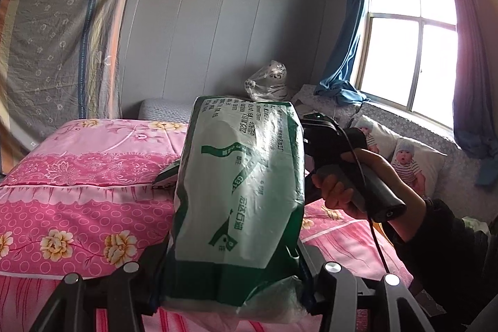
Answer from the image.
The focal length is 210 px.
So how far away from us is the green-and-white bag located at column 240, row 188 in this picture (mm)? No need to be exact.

84

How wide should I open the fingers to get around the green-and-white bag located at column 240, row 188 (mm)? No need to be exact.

54

